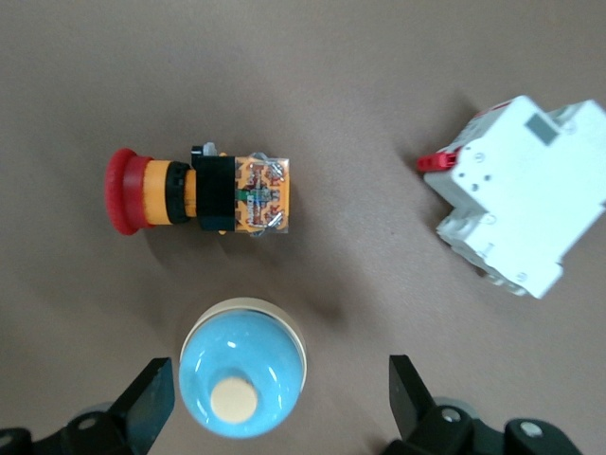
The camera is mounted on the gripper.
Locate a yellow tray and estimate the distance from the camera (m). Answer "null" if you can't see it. null
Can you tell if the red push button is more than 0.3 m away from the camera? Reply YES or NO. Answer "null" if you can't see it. NO.
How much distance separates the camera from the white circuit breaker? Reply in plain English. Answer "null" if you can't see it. Depth: 0.153 m.
